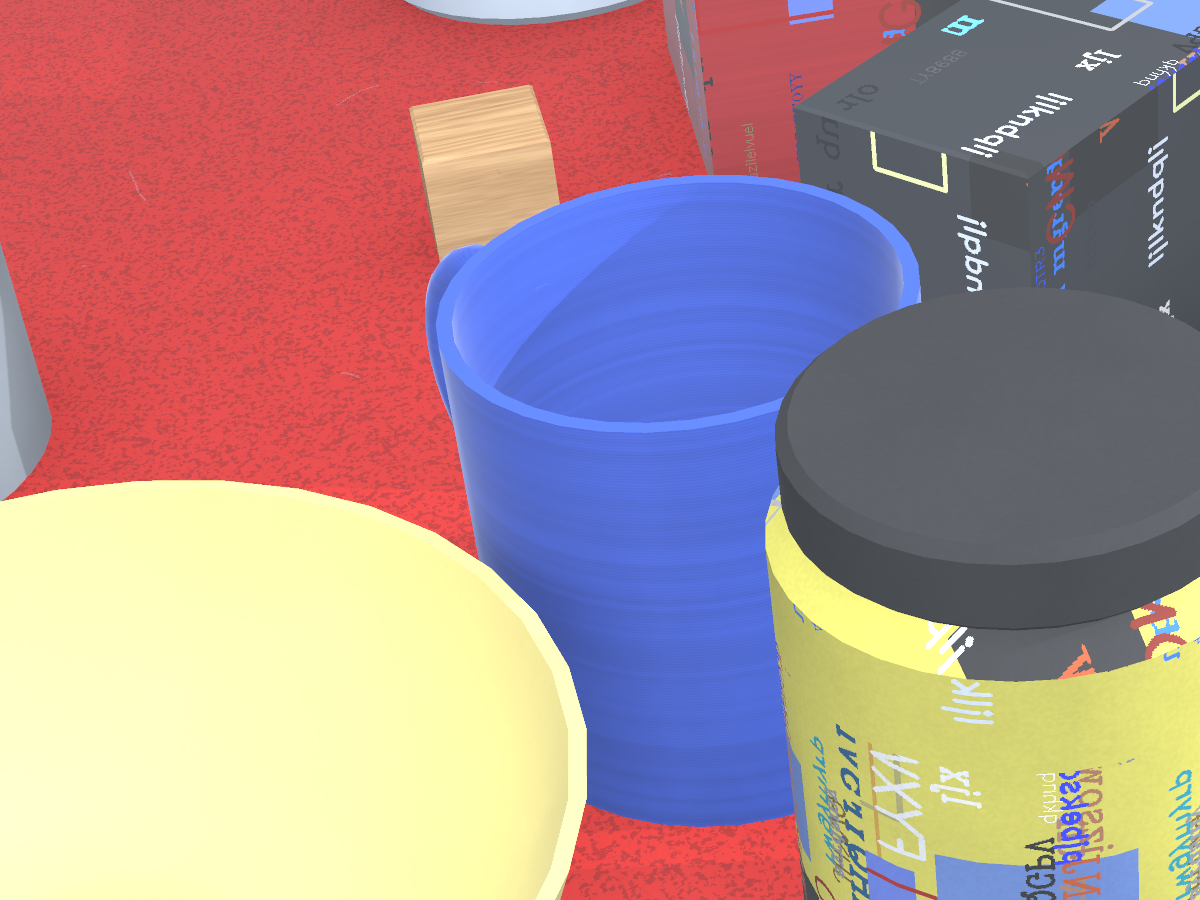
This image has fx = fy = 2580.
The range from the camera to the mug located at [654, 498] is 44.9 centimeters.
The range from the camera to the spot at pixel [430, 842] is 47.2 centimeters.
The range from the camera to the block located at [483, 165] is 66.1 centimeters.
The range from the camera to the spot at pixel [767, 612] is 46.4 centimeters.
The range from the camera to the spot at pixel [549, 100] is 75.2 centimeters.
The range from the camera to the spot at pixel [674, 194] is 51.3 centimeters.
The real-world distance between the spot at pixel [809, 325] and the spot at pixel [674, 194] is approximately 3.8 centimeters.
